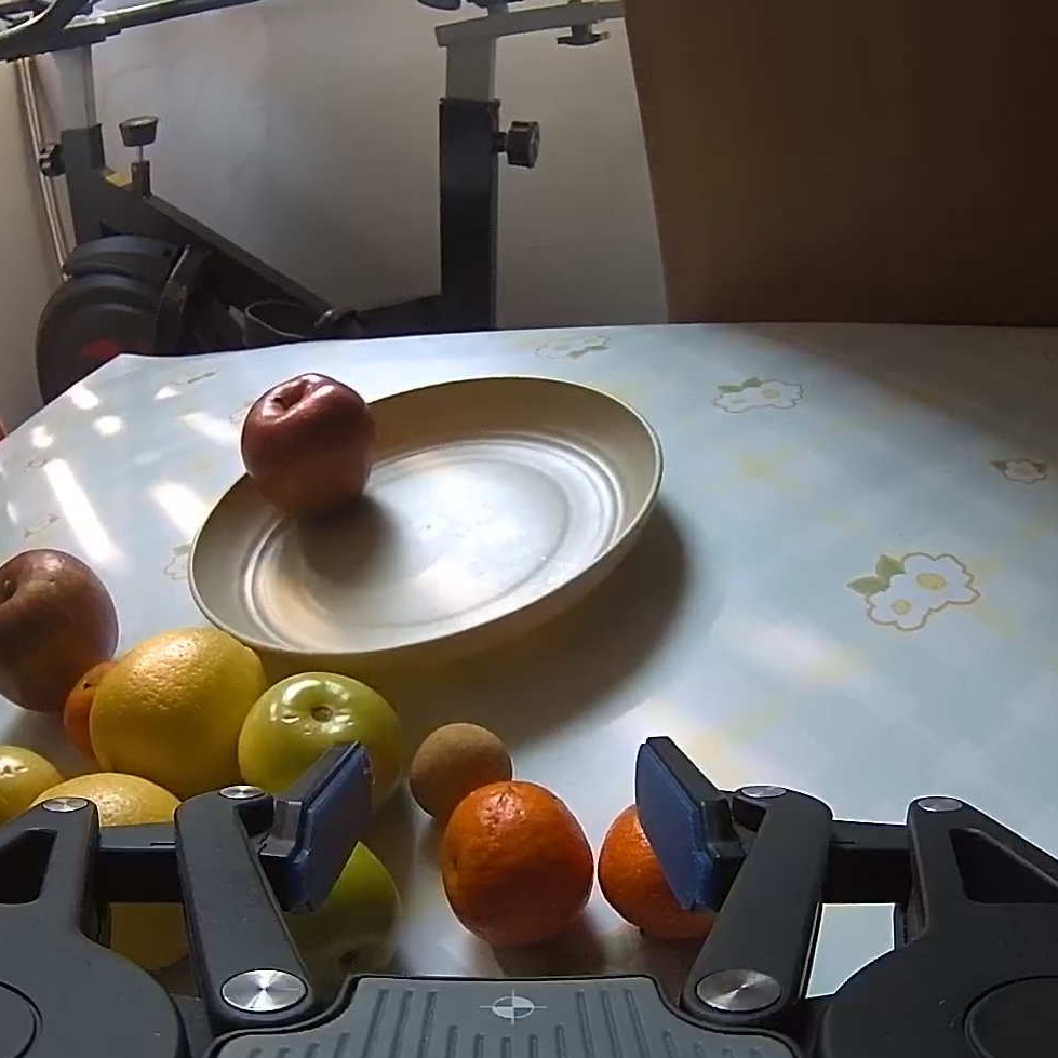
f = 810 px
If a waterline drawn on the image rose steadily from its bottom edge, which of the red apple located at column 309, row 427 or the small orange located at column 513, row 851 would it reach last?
the red apple

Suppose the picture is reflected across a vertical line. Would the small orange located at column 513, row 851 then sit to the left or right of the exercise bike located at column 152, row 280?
left

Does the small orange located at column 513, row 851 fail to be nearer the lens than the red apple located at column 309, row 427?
no

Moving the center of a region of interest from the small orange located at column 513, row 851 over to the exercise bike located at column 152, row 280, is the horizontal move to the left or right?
left

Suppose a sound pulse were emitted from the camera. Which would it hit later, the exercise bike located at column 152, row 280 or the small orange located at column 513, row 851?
the exercise bike

